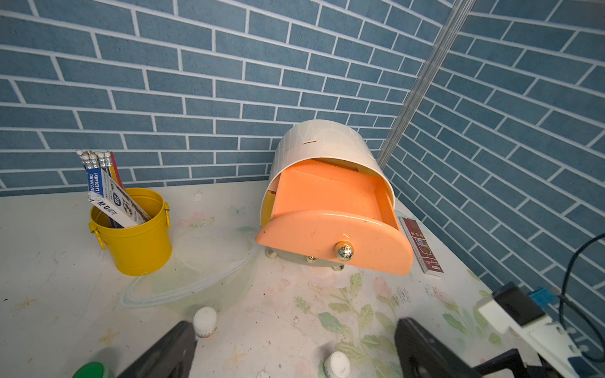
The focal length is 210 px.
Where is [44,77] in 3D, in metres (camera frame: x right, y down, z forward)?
(-0.425, -0.200, 0.361)

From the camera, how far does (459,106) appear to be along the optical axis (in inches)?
25.33

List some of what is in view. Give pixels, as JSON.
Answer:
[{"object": "green can", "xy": [93, 371]}]

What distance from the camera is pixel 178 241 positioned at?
17.63 inches

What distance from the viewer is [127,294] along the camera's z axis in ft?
1.17

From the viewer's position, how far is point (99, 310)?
0.33 meters

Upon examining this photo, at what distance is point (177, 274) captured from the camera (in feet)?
1.31

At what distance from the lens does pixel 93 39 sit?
35.8cm

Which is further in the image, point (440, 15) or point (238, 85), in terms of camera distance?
point (440, 15)

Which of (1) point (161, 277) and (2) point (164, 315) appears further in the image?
(1) point (161, 277)

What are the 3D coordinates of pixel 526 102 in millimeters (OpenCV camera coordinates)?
(569, -231, 522)

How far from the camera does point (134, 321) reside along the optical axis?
1.087ft

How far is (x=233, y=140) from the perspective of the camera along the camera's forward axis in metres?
0.57

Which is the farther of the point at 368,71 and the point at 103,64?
the point at 368,71

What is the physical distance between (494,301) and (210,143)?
0.60 m

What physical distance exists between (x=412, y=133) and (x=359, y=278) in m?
0.58

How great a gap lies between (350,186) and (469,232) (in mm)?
532

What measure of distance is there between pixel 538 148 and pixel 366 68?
463 mm
